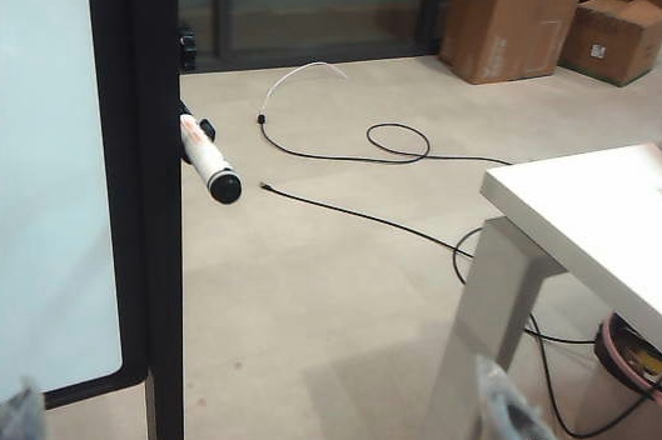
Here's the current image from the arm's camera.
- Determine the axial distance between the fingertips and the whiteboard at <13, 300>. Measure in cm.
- Close to 16.4 cm.
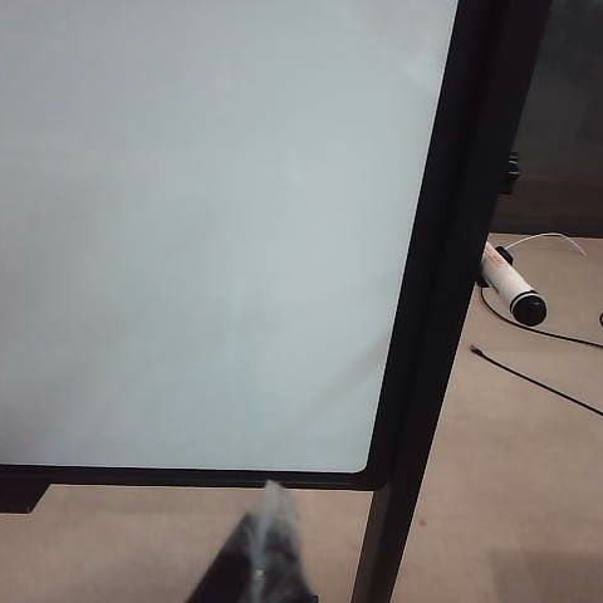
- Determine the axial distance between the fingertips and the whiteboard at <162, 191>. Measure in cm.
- Close to 21.0 cm.
